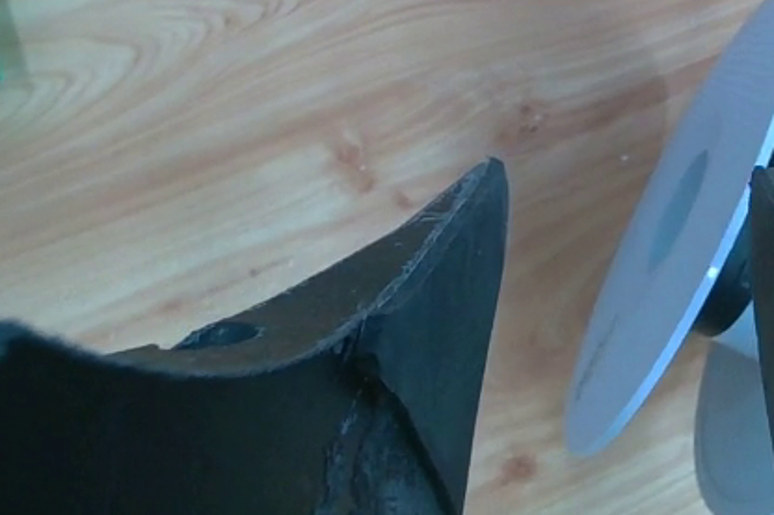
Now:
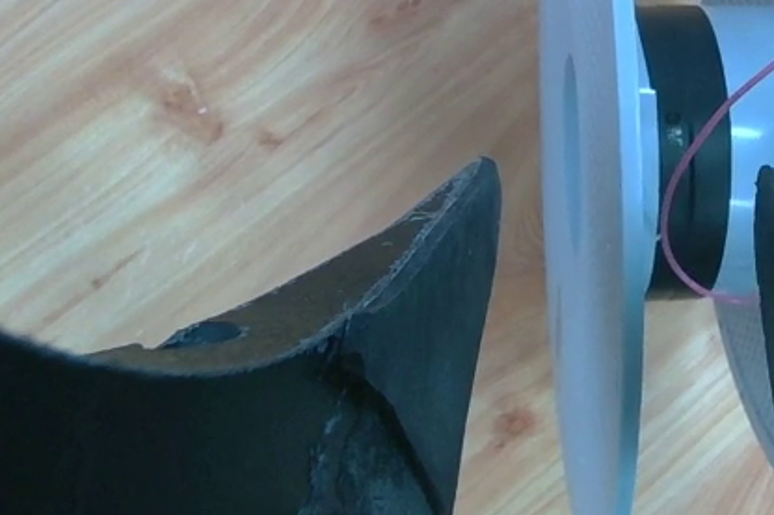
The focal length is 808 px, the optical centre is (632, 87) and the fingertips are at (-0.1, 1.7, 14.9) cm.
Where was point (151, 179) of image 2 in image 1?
[313, 207]
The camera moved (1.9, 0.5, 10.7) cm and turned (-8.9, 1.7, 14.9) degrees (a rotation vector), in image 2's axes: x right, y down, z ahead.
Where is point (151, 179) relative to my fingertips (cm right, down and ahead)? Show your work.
Same point in image 1: (313, 207)
Lens distortion: small
Corrected for the turn = (313, 207) rotated by (8.9, -1.7, -14.9) degrees = (317, 163)
Shift in x = 317 - 151 = 166 px
Pixels from centre = 317 - 632 = -315 px
Depth = (focal length * move right - pixels from centre * move ahead) / shift = (808 * 1.9 - (-315) * 10.7) / 166 = (1535.2 - (-3370.5)) / 166 = 4905.7 / 166 = 29.6 cm
Right of the camera: about -17.8 cm
Down from the camera: about 3.4 cm
Offset = (right, down, depth) - fingertips = (-17.8, 3.4, 29.6) - (-0.1, 1.7, 14.9) = (-17.7, 1.7, 14.7) cm
Between the fingers? no
